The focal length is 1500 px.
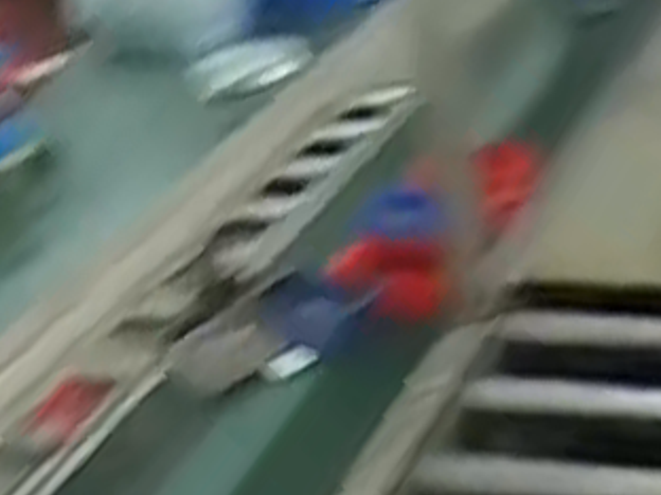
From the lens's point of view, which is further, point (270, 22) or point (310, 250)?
point (310, 250)

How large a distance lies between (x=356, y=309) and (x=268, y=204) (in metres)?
0.628

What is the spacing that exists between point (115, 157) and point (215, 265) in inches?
18.97

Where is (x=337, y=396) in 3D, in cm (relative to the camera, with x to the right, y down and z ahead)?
(0.8, 15.2, 153.6)

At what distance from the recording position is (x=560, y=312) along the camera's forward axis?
177.9 centimetres

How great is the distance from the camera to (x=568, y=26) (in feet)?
8.036

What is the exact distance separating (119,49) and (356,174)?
396 mm

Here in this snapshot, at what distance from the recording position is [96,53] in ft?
4.937

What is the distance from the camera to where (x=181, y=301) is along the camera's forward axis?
6.473ft

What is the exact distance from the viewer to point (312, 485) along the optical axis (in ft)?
4.916

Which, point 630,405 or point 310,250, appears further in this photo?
point 310,250

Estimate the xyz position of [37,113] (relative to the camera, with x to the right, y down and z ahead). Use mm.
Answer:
(-291, -134, 1523)

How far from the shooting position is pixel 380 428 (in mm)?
1545

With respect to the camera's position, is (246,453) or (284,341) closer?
(246,453)

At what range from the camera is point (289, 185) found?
7.594 ft

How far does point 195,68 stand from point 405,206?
43.8 cm

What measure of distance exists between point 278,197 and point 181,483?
2.616 feet

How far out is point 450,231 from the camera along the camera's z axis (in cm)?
176.3

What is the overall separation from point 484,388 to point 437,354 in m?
0.093

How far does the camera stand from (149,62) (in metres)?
1.487

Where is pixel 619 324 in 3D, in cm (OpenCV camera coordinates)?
(34.3, 9.2, 176.4)
